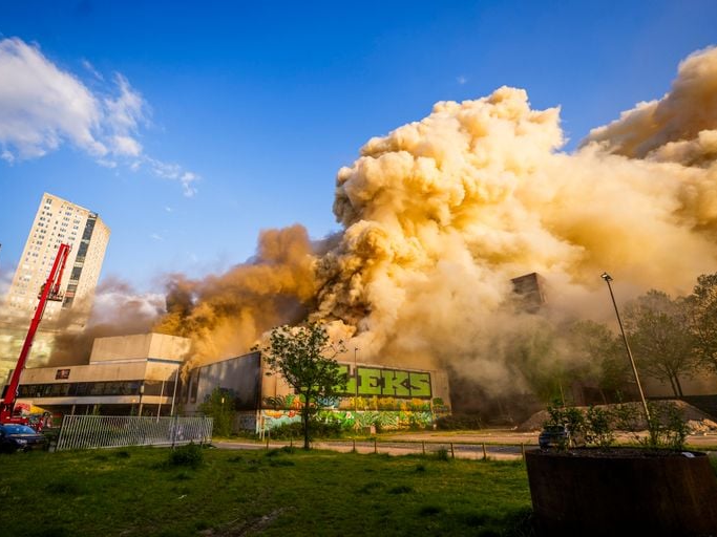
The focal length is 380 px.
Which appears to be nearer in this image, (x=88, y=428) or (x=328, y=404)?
(x=88, y=428)

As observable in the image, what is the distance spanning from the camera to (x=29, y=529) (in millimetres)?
6931

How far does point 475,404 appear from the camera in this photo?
6505 cm

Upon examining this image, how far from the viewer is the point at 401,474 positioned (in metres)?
14.0

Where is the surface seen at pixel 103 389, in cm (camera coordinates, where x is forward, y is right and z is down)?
(6468, -4395, 2102)

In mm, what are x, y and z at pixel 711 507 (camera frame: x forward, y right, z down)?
(5410, 4819, 3281)

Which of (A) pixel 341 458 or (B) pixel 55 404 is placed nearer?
(A) pixel 341 458

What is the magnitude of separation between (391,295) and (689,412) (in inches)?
1346

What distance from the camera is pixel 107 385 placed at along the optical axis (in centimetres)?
6465

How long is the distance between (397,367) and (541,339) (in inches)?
815

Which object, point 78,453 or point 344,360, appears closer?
point 78,453

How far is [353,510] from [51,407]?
275ft

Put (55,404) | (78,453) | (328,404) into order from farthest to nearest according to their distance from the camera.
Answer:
(55,404), (328,404), (78,453)

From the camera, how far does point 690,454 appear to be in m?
6.12

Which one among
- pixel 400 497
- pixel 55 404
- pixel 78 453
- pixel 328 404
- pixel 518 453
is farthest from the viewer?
pixel 55 404

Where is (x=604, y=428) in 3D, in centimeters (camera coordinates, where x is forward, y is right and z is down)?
(862, 539, 354)

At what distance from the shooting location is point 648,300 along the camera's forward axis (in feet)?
167

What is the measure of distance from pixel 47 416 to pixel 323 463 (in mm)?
41114

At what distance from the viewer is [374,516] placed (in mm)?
8378

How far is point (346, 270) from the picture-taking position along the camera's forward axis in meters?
56.4

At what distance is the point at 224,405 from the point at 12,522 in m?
39.0

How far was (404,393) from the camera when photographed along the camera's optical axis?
56299 mm

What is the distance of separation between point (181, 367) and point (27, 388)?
32.2m
